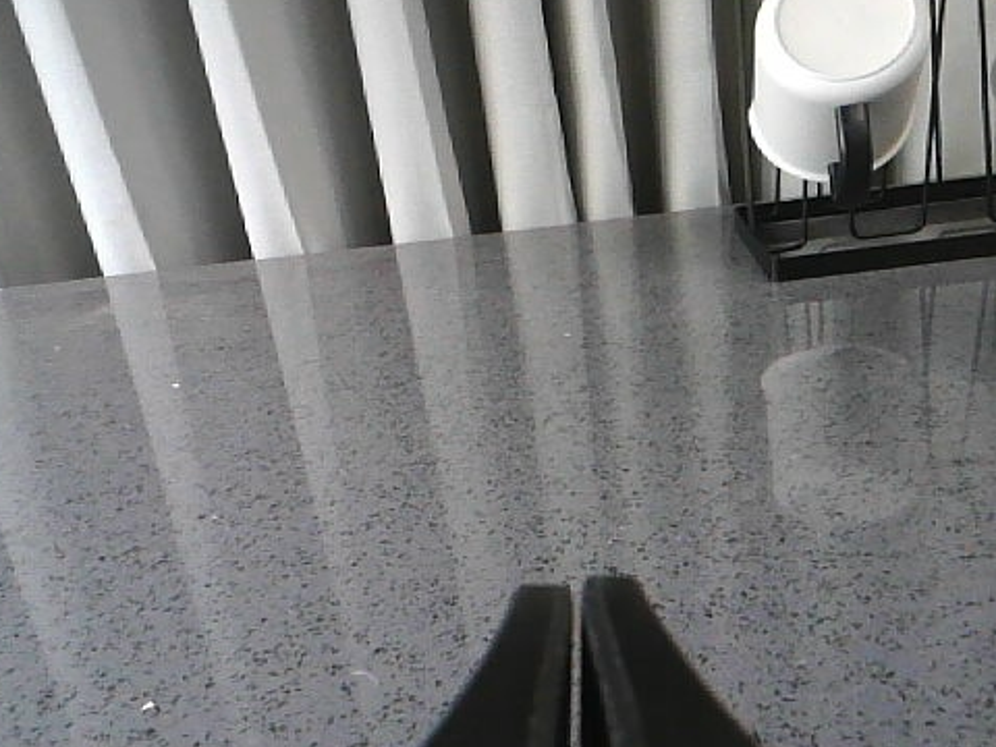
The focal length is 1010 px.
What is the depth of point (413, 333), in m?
0.58
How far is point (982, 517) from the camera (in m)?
0.34
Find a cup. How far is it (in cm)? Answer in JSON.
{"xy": [841, 25], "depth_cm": 52.0}
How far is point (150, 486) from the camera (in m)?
0.43
